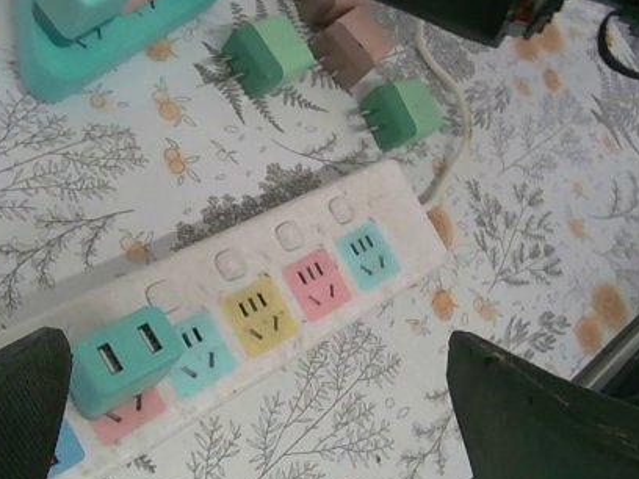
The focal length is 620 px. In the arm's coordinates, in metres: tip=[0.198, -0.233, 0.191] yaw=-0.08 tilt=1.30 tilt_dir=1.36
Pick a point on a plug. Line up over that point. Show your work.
Plug: at (129, 354)
Where the gripper would land: (118, 422)
Gap right in the picture ≈ -0.009 m
Gap up in the picture ≈ 0.019 m
Picture right, in the arm's axes = (cos(yaw), sin(yaw)) = (cos(-0.08), sin(-0.08)) = (0.997, -0.080)
Picture up, in the arm's axes = (-sin(yaw), cos(yaw)) = (0.080, 0.997)
Move = gap right × picture right + gap up × picture up = -0.009 × (0.997, -0.080) + 0.019 × (0.080, 0.997) = (-0.007, 0.020) m
New position = tip + move = (0.198, -0.233) + (-0.007, 0.020) = (0.191, -0.213) m
Distance to move = √((-0.007)² + 0.020²) = 0.021 m
Lined up to begin with (within 0.02 m)? 0.021 ≥ 0.02, so no
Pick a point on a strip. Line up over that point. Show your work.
Strip: at (296, 280)
Where the gripper would land: (118, 422)
Gap right in the picture ≈ 0.090 m
Gap up in the picture ≈ 0.082 m
Picture right, in the arm's axes = (cos(yaw), sin(yaw)) = (cos(-0.08), sin(-0.08)) = (0.997, -0.080)
Picture up, in the arm's axes = (-sin(yaw), cos(yaw)) = (0.080, 0.997)
Move = gap right × picture right + gap up × picture up = 0.090 × (0.997, -0.080) + 0.082 × (0.080, 0.997) = (0.096, 0.075) m
New position = tip + move = (0.198, -0.233) + (0.096, 0.075) = (0.294, -0.158) m
Distance to move = √(0.096² + 0.075²) = 0.122 m
Lined up to begin with (within 0.02 m)? 0.122 ≥ 0.02, so no
